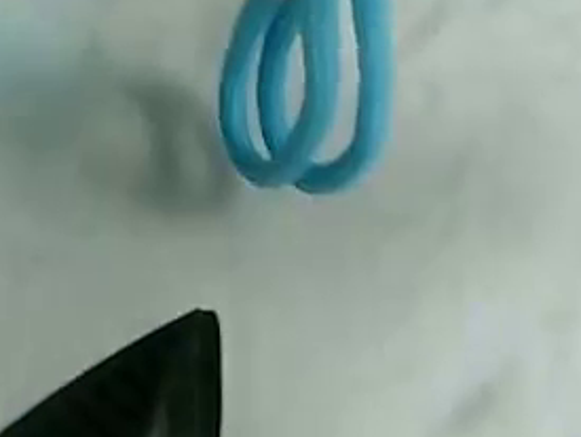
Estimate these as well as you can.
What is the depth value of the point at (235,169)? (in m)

0.222 metres

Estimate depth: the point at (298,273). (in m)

0.215 metres

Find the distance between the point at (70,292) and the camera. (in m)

0.213 metres

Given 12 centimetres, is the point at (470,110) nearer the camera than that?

no

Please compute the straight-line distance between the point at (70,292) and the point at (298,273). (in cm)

5.1 centimetres

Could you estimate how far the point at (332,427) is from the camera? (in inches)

8.0 inches

